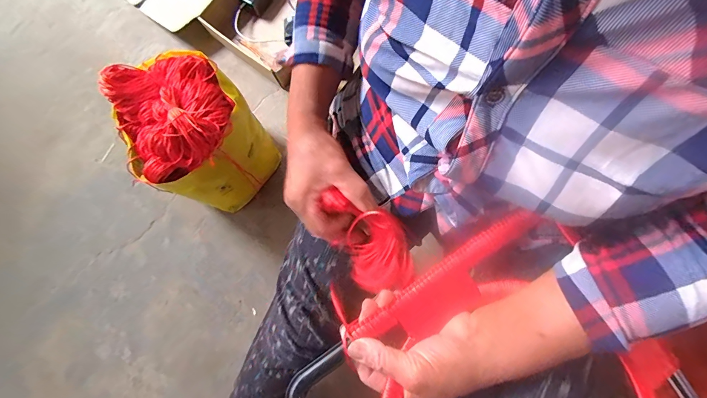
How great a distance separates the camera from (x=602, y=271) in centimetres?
28.0

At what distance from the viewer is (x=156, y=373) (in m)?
0.747

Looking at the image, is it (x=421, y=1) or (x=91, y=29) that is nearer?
(x=421, y=1)

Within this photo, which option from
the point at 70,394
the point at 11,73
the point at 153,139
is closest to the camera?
the point at 153,139

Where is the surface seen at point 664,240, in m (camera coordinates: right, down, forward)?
(0.245, 0.032, 0.268)

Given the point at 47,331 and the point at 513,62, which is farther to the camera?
the point at 47,331

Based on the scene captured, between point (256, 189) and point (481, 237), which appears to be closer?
point (481, 237)

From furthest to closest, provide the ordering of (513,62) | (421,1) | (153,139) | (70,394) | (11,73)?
(11,73), (70,394), (153,139), (421,1), (513,62)

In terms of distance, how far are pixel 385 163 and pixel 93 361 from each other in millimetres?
842

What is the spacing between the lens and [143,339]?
0.762m

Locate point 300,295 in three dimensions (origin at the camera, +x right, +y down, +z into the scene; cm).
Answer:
(-7.6, 13.7, 48.5)

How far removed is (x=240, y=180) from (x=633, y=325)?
0.641 metres

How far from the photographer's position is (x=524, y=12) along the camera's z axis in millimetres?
194

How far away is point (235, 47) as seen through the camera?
909 millimetres

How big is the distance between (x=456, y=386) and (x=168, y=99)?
573 mm

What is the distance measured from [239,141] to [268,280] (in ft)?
1.061

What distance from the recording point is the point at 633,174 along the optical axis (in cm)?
22.1

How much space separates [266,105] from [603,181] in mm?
780

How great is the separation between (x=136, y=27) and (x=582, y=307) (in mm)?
1252

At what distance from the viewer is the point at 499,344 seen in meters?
0.282

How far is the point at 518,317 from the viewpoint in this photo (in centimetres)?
29.6

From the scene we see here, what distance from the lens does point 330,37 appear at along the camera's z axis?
1.242 feet

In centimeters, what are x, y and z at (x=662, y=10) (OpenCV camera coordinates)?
(14.2, -8.7, 15.6)
